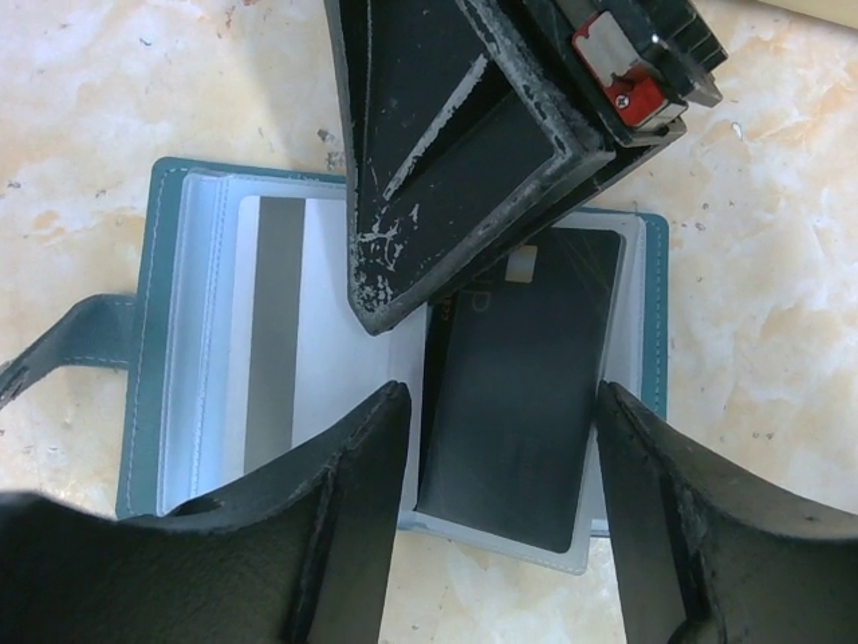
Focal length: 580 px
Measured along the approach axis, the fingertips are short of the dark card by 1.9 cm.
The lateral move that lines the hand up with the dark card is 0.5 cm right.
